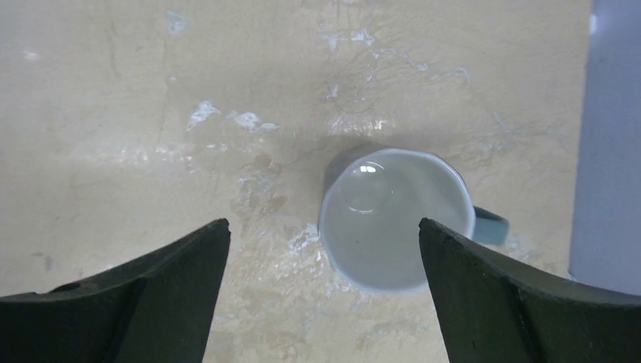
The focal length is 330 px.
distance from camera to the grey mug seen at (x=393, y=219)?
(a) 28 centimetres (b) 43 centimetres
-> a
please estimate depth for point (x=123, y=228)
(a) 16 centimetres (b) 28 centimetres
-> b
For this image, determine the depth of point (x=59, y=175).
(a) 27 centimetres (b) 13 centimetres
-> a
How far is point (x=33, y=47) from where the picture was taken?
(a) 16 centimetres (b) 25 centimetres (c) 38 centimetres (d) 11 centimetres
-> b
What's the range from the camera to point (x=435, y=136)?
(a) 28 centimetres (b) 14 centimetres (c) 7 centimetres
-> a
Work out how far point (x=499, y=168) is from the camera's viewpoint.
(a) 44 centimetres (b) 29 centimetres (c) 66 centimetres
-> b
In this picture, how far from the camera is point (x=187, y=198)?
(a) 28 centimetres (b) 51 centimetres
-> a
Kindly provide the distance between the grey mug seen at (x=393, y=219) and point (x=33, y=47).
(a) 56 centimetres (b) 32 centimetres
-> b
